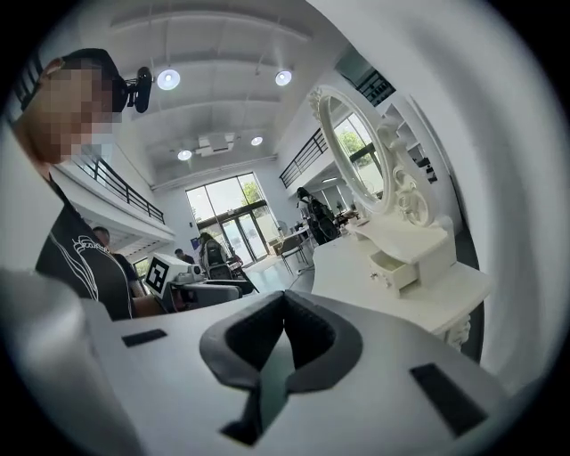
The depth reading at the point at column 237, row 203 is 5.80 m.
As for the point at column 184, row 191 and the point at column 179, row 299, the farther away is the point at column 184, row 191.
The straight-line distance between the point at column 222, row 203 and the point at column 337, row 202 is 5.15 m.
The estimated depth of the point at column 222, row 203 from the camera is 5.53 m.
